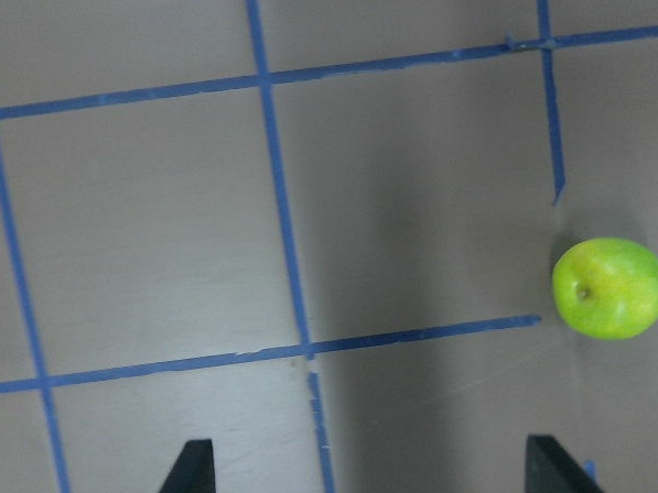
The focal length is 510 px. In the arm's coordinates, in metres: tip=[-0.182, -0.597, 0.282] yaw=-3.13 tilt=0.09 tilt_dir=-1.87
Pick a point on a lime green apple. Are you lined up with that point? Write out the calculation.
Lime green apple: pixel (608, 282)
Going straight down, the gripper lands at: (335, 319)
Error right in the image ≈ 0.214 m
Error up in the image ≈ 0.032 m
Image right, in the arm's axes = (cos(yaw), sin(yaw)) = (cos(-3.13), sin(-3.13)) = (-1.000, -0.012)
Image up, in the arm's axes = (-sin(yaw), cos(yaw)) = (0.012, -1.000)
Move = error right × image right + error up × image up = 0.214 × (-1.000, -0.012) + 0.032 × (0.012, -1.000) = (-0.214, -0.035) m
Goal = tip + move = (-0.182, -0.597) + (-0.214, -0.035) = (-0.396, -0.632) m
Length of the move = √((-0.214)² + (-0.035)²) = 0.217 m
Lined up (within 0.02 m)? 0.217 ≥ 0.02, so no
